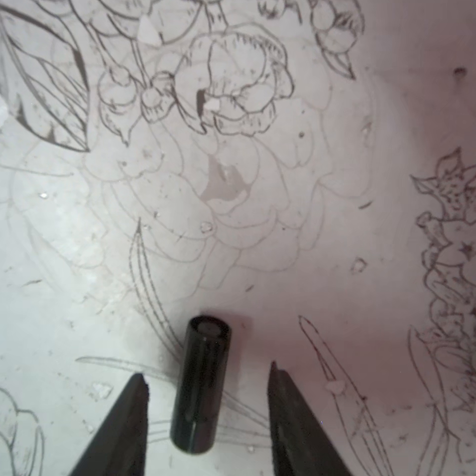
What's the actual width across the black cap in cm? 1.3 centimeters
